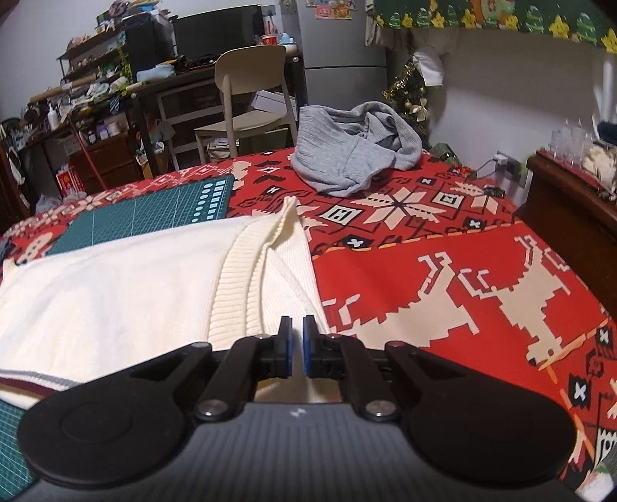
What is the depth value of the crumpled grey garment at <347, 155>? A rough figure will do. Looks like 14 in.
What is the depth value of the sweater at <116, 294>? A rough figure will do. Looks like 8 in.
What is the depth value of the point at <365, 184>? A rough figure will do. Looks like 12 in.
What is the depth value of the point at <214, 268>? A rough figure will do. Looks like 8 in.
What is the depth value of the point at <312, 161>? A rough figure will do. Looks like 13 in.
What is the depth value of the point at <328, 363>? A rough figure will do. Looks like 4 in.
